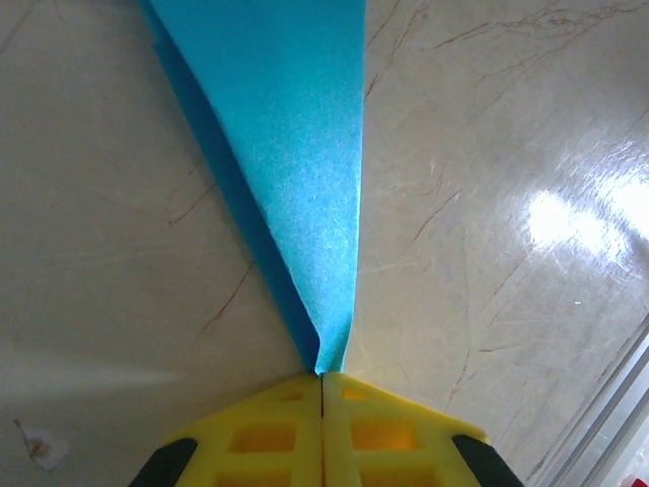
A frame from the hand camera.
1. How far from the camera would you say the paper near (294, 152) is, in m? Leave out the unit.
0.075
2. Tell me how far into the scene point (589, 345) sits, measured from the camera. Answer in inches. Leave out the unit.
6.2
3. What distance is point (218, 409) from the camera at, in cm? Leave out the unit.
8.3
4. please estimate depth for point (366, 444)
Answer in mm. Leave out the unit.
73
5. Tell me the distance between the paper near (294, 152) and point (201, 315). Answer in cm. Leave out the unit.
3.5
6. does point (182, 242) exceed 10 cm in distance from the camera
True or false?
false
